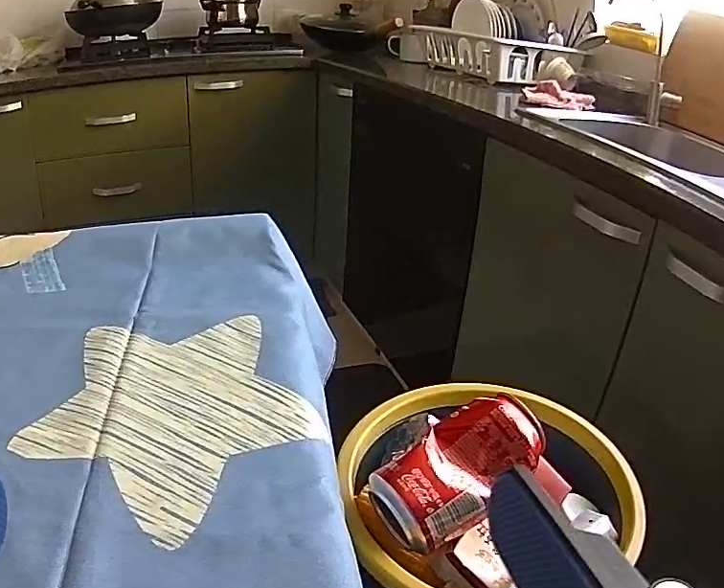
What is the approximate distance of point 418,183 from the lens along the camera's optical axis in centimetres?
127.5

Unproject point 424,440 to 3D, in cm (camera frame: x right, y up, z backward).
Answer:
(4.3, -9.4, -37.5)

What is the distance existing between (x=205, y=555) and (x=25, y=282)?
369mm

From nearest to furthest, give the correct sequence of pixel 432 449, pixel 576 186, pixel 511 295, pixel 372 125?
pixel 432 449 < pixel 576 186 < pixel 511 295 < pixel 372 125

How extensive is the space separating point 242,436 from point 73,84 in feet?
4.919

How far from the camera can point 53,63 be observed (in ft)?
5.505

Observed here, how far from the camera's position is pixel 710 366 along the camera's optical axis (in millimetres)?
629

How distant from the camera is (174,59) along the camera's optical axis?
5.206ft

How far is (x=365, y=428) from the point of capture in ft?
1.438

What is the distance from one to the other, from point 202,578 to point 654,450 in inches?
26.53

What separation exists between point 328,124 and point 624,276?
116.8 cm

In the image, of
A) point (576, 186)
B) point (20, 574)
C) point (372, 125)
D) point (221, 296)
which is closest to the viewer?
point (20, 574)

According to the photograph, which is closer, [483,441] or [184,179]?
[483,441]

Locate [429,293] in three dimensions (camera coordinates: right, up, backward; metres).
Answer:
(0.151, 0.002, -1.313)

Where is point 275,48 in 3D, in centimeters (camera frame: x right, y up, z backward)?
(-25.5, 79.8, -178.1)

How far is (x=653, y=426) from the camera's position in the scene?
0.726 metres

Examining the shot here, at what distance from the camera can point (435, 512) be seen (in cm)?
34.1

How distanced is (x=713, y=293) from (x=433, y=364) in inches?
31.26

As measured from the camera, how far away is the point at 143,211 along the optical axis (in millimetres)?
1709

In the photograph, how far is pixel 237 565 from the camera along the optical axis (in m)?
0.271

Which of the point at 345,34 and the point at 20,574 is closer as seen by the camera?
the point at 20,574

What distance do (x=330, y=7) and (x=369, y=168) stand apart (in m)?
1.046

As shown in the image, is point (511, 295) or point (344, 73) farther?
point (344, 73)
